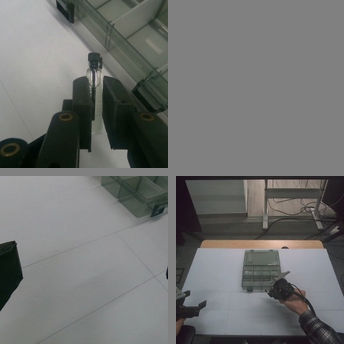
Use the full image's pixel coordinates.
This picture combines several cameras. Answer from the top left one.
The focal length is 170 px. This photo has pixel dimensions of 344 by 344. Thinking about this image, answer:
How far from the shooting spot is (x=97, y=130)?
0.297 ft

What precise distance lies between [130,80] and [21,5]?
0.150 meters

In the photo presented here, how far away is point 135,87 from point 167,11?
0.265 ft

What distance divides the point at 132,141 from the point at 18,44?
0.498 ft

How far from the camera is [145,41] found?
16.4 centimetres

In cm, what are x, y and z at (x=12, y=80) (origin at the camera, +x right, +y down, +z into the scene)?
(-7.0, -0.4, 16.0)

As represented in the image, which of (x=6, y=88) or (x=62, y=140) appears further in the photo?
(x=6, y=88)

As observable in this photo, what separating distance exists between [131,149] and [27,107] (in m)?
0.109

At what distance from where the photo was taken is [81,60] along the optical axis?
0.163 metres

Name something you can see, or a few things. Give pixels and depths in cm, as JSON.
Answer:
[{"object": "vial", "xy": [94, 73], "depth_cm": 9.3}]

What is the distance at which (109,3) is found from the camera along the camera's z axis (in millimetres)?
180

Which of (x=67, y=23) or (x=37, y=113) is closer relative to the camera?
(x=37, y=113)

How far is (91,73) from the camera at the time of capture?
9.3 cm

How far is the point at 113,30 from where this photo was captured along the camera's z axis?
0.123 meters

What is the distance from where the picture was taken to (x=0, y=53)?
6.70 inches

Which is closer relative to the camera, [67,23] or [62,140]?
[62,140]

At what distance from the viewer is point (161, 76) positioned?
10.9cm

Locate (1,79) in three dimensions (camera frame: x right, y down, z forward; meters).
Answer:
(-0.081, -0.005, 0.161)
